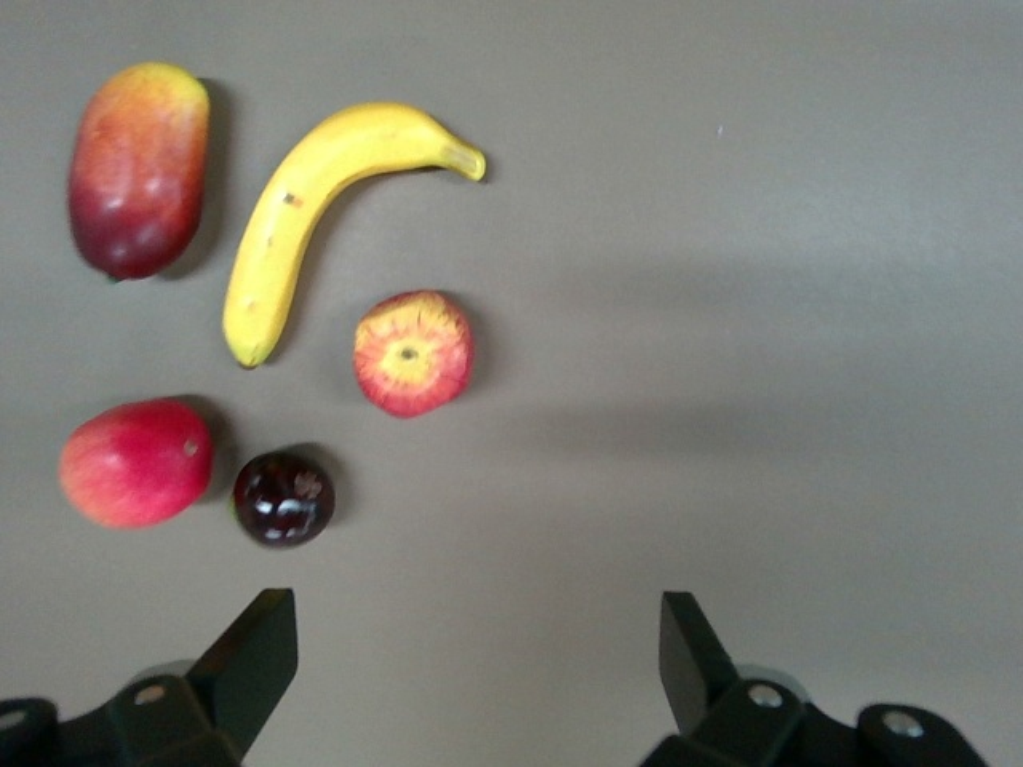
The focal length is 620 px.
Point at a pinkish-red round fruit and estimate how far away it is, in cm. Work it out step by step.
Location: (136, 464)
Edge pixels: (118, 406), (157, 523)
Apparent span = sqrt((157 - 118)**2 + (523 - 406)**2) = 123 px
Actual span ~ 7.2 cm
Depth = focal length * actual span / apparent span = 620 * 7.2 / 123 = 36.3 cm
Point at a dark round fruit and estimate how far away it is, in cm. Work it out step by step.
Location: (283, 499)
Edge pixels: (234, 500), (333, 500)
Apparent span = 333 - 234 = 99 px
Actual span ~ 5.7 cm
Depth = focal length * actual span / apparent span = 620 * 5.7 / 99 = 35.7 cm
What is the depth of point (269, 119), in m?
0.37
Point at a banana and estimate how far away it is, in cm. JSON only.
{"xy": [296, 206], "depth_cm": 34.5}
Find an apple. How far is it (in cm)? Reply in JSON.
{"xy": [411, 350], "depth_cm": 33.7}
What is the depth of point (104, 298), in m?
0.39
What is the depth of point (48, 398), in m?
0.40
